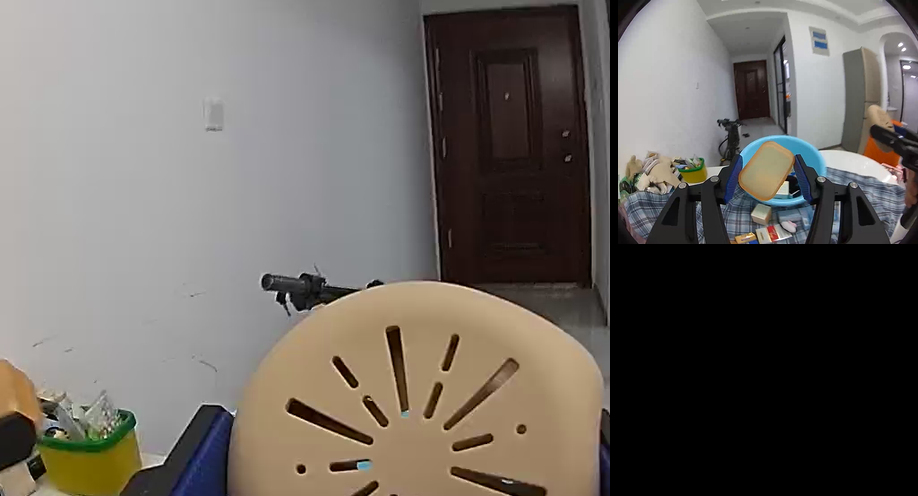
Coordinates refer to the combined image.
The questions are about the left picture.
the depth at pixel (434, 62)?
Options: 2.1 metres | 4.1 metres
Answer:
4.1 metres
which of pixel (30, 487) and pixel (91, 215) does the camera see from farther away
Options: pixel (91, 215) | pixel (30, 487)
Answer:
pixel (91, 215)
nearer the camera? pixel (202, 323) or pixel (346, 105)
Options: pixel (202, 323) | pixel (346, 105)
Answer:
pixel (202, 323)
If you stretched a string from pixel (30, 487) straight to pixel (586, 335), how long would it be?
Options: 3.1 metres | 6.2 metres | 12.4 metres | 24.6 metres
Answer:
3.1 metres
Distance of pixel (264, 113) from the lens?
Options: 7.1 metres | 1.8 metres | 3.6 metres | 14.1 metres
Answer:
1.8 metres
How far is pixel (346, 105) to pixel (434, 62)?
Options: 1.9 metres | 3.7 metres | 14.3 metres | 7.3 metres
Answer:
1.9 metres
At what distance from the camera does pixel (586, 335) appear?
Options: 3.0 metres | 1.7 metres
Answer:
3.0 metres
